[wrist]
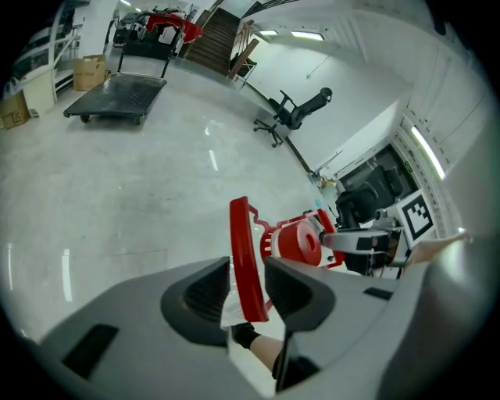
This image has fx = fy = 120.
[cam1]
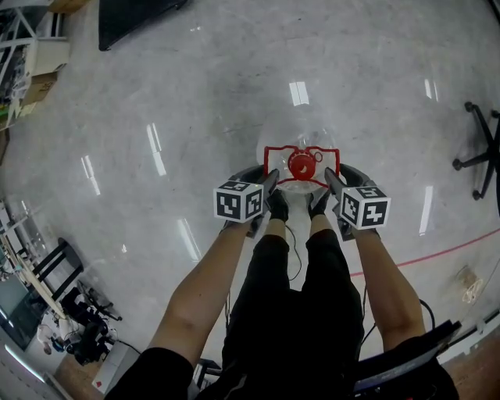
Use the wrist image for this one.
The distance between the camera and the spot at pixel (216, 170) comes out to 84 cm.
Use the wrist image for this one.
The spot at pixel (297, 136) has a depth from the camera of 233 cm.
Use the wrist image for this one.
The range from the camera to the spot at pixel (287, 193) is 129 cm.
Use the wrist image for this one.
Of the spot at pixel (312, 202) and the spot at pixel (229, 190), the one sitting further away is the spot at pixel (312, 202).
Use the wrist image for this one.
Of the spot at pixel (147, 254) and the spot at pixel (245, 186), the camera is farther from the spot at pixel (245, 186).
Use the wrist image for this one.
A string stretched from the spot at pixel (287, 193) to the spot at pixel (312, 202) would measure 65 cm.
